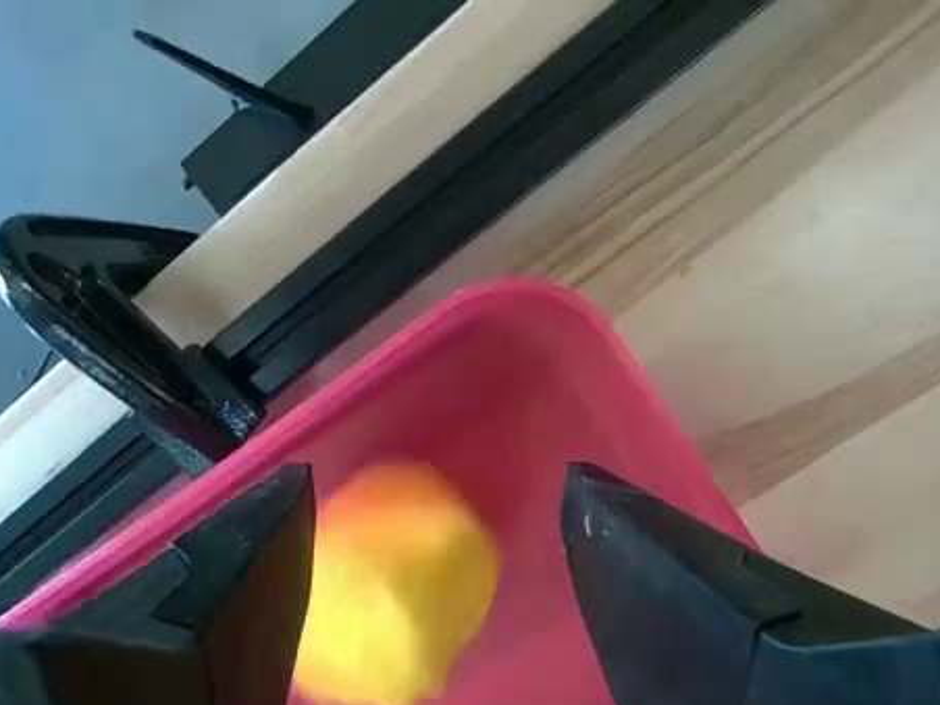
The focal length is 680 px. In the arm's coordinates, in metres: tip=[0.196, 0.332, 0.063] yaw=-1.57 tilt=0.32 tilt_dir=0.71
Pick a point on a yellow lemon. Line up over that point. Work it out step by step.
Yellow lemon: at (385, 583)
Where the gripper would land: (478, 430)
Gap right in the image ≈ -0.015 m
Gap up in the image ≈ -0.025 m
Image right, in the arm's axes = (cos(yaw), sin(yaw)) = (cos(-1.57), sin(-1.57)) = (0.001, -1.000)
Image up, in the arm's axes = (-sin(yaw), cos(yaw)) = (1.000, 0.001)
Move = gap right * image right + gap up * image up = -0.015 * (0.001, -1.000) + (-0.025) * (1.000, 0.001) = (-0.025, 0.015) m
Target = tip + move = (0.196, 0.332) + (-0.025, 0.015) = (0.171, 0.347) m
Distance to move = sqrt((-0.025)^2 + 0.015^2) = 0.029 m
Lined up to begin with (within 0.02 m)? 0.029 >= 0.02, so no
